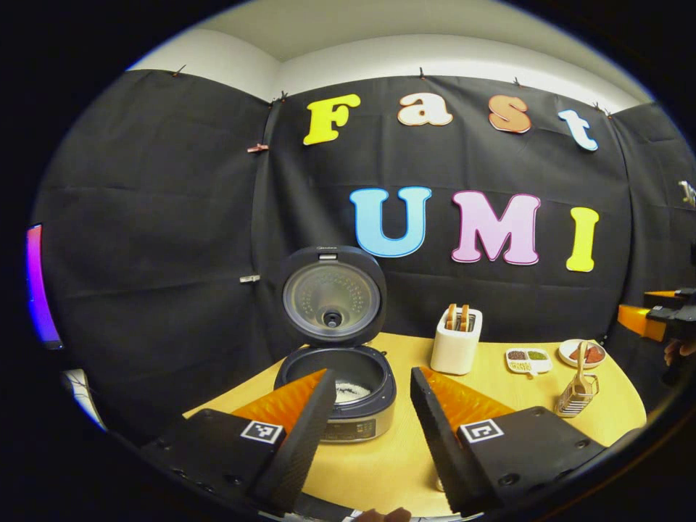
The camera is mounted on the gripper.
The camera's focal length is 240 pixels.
Is the spot at pixel column 527, row 136 more in the foreground than the spot at pixel column 220, row 218? yes
Estimate the true distance between the spot at pixel column 400, row 319 and the spot at pixel column 220, row 218. Answer in centimetres. Round it. 95 cm
I need to know if the spot at pixel column 350, row 240 is closer than 60 cm to the camera. no
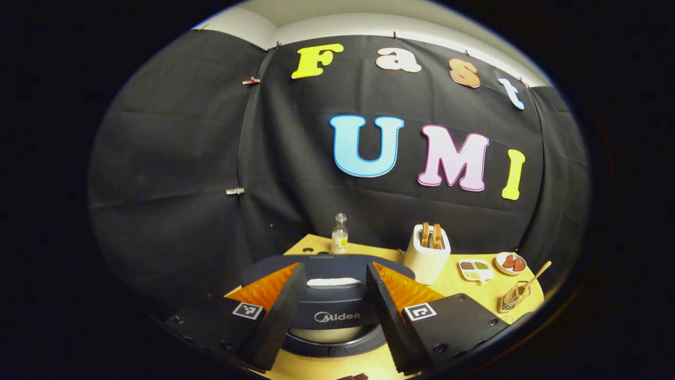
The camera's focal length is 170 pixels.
Estimate the true distance between the spot at pixel column 397, row 285 and the spot at pixel column 442, row 164. Answer in centimetres. Round it. 72 cm
I need to know if the spot at pixel column 340, row 105 is closer than 37 cm to the camera. no
